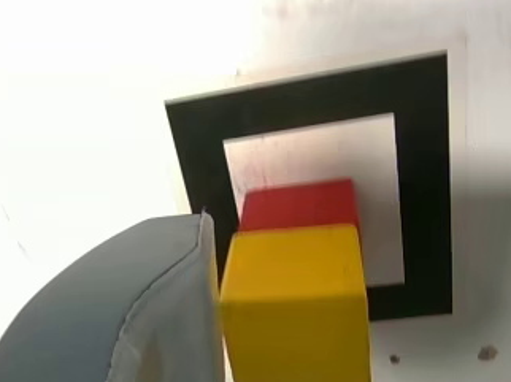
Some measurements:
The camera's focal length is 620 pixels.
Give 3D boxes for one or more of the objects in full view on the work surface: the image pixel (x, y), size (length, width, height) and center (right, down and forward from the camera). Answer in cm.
red cube: [332, 202]; [4.0, 0.8, 2.8]; [1.5, 0.4, 22.8] cm

